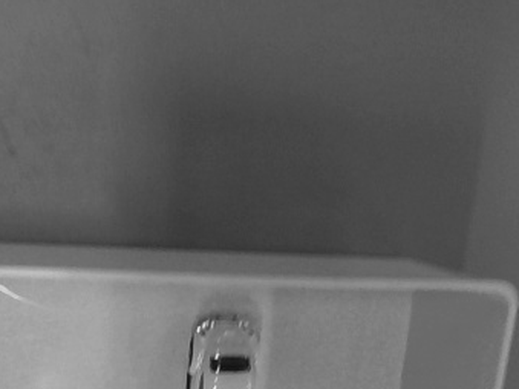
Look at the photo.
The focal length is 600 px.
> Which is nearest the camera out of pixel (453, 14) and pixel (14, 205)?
Pixel (14, 205).
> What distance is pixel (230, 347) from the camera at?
14.4in.
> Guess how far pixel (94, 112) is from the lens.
14.2in.
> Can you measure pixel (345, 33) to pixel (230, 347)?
8.5in.
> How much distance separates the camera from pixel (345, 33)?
15.5in.
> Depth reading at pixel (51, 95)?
13.9in.
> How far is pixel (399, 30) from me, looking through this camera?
15.9in.
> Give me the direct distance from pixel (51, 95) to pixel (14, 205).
2.7in.
